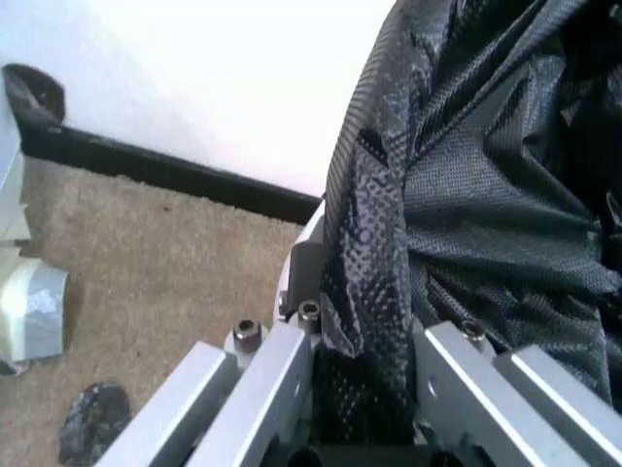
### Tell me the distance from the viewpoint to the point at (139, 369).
Depth: 14.3 inches.

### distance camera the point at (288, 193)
That's 20.3 inches.

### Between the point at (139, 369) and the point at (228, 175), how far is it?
Somewhere around 9.3 inches.

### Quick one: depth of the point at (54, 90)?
Its depth is about 15.7 inches.

